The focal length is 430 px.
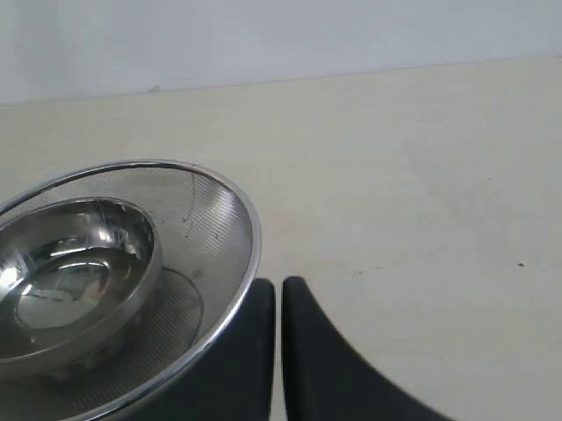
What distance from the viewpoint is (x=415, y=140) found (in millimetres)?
532

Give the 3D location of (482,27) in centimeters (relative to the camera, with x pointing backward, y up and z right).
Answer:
(-66.2, 25.0, 30.7)

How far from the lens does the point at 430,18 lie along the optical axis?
2.143 feet

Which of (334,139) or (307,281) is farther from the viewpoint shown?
(334,139)

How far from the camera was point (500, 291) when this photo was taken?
1.118 feet

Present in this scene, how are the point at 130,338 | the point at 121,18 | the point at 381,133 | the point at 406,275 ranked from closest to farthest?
the point at 130,338, the point at 406,275, the point at 381,133, the point at 121,18

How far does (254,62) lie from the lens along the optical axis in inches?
27.57

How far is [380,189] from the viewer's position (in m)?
0.461

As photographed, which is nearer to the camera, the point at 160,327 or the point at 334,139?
the point at 160,327

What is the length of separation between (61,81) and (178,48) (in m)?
0.210

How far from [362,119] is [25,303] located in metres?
0.440

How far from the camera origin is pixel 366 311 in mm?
336

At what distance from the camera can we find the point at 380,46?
681 millimetres

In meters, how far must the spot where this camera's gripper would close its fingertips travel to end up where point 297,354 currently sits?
0.041

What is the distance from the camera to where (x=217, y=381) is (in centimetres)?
6.9

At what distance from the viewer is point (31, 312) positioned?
0.345 metres

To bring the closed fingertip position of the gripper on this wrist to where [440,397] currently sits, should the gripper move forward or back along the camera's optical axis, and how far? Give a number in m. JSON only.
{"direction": "forward", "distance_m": 0.158}

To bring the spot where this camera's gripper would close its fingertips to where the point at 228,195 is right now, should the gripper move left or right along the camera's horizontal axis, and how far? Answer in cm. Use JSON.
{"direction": "left", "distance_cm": 4.2}

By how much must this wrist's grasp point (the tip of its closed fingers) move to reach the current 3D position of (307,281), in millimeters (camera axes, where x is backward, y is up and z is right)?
(-245, -44, 24)

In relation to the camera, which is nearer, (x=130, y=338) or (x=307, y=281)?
(x=130, y=338)

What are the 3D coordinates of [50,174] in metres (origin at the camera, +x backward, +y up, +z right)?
(-0.546, 0.022, -0.287)

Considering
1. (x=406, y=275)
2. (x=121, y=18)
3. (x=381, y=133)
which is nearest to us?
(x=406, y=275)

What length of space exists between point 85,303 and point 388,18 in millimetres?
562

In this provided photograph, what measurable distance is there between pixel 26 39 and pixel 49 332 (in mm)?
536

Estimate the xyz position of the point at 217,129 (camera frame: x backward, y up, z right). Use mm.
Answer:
(-607, 89, -87)

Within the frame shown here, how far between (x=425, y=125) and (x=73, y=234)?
1.402 ft

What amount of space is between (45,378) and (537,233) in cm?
40.4
